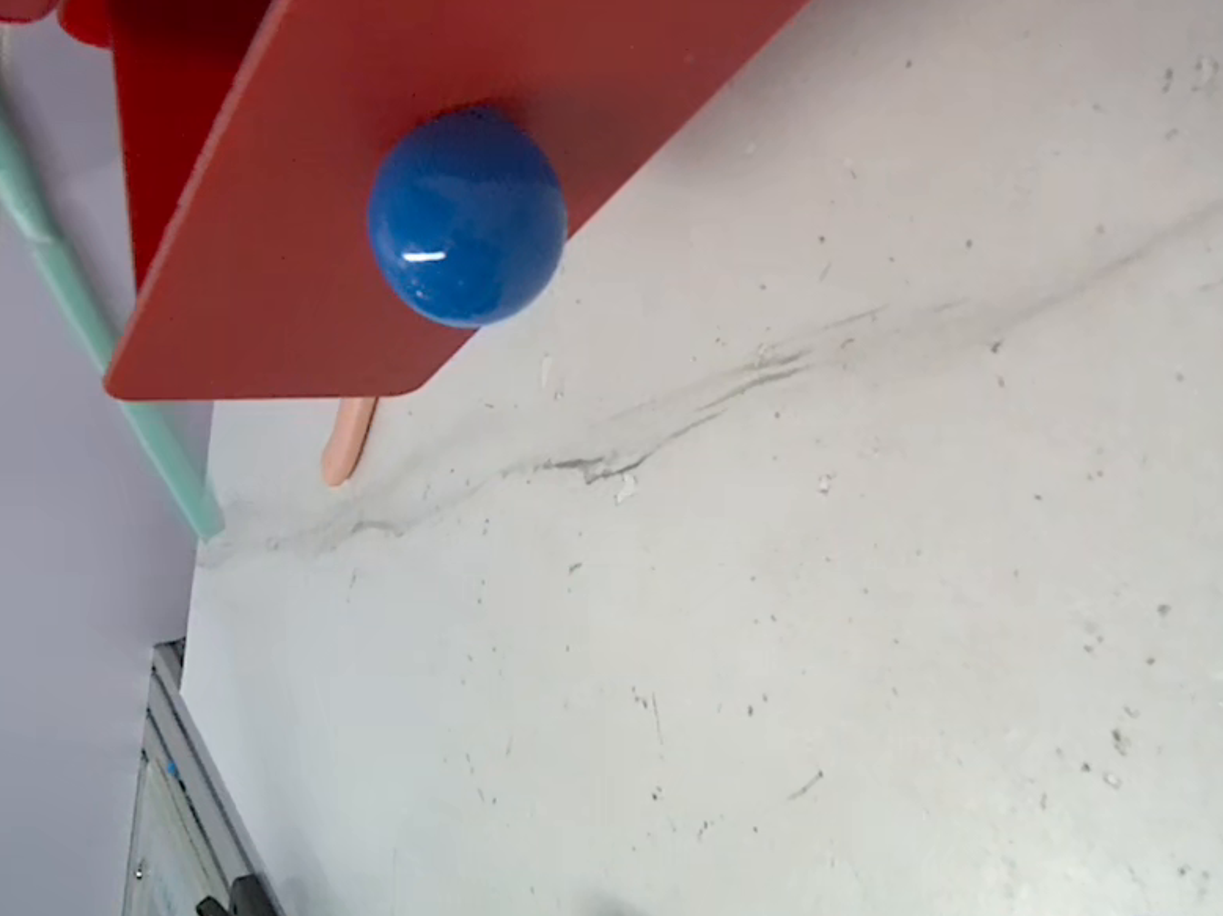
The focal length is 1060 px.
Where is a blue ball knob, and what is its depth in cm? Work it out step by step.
Location: (467, 205)
Endpoints: (379, 263), (555, 175)
Span in pixels = √((555 − 379)² + (263 − 175)²) = 197 px
True span ≈ 2.8 cm
Depth = focal length × true span / span in pixels = 1060 × 2.8 / 197 = 15.1 cm
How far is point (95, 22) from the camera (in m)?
0.273
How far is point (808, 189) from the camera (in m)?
0.259
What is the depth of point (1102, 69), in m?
0.200
